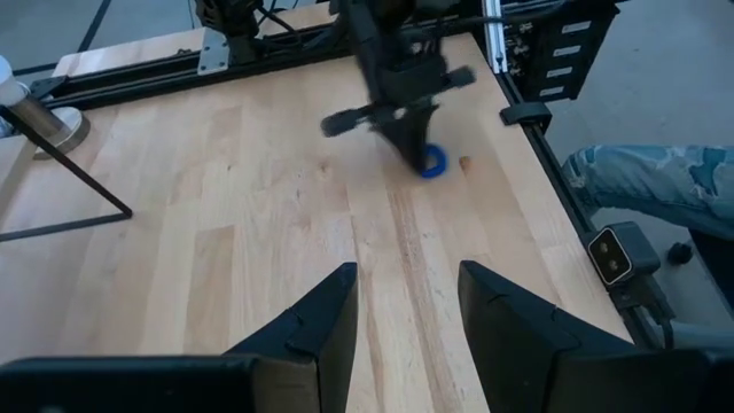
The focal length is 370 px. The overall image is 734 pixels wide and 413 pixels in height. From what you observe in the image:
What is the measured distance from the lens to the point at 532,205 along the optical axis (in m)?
0.413

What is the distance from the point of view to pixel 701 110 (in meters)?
1.520

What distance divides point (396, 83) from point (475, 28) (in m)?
0.317

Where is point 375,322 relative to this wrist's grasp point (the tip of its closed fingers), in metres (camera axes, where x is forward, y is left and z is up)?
(0.254, 0.005, -0.091)

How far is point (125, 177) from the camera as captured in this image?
1.693ft

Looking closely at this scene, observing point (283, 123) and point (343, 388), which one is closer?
point (343, 388)

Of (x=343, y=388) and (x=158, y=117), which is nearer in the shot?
(x=343, y=388)

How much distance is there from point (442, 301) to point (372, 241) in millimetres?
100

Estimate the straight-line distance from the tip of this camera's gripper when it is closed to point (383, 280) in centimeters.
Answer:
28.2

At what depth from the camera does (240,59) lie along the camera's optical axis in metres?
0.590

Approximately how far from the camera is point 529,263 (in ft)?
1.239

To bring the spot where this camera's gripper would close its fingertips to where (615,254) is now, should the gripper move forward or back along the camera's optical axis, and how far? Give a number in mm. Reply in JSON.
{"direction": "forward", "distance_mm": 219}

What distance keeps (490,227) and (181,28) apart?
267.0 cm

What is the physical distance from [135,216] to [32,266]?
13.1cm

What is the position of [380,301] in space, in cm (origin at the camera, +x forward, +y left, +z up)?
(37.5, -1.0, -9.2)

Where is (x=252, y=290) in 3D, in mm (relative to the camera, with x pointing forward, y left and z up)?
(398, 126, -86)

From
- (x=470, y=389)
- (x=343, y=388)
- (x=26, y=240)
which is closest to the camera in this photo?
(x=343, y=388)

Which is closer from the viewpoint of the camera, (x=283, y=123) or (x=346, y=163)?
(x=346, y=163)

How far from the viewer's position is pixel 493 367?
0.081 metres

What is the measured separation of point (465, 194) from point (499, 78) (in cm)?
21.3

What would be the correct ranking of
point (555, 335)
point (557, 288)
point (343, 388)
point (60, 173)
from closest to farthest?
point (555, 335) < point (343, 388) < point (557, 288) < point (60, 173)

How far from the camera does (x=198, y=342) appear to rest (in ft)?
1.229

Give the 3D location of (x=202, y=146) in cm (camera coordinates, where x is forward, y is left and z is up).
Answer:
(53.0, 24.0, 9.2)

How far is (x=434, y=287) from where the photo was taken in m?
0.376

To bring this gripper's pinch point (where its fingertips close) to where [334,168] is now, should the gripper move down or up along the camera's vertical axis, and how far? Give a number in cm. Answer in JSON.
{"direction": "up", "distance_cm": 7.3}

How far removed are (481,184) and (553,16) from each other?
36.1cm

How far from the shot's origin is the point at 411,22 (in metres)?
0.348
